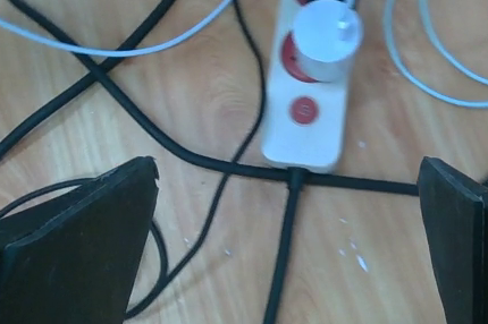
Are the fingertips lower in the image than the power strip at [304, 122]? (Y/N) Y
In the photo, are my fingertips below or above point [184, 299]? above
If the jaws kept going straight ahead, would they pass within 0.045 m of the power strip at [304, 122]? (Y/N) N
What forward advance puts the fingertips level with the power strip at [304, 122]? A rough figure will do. 0.09 m
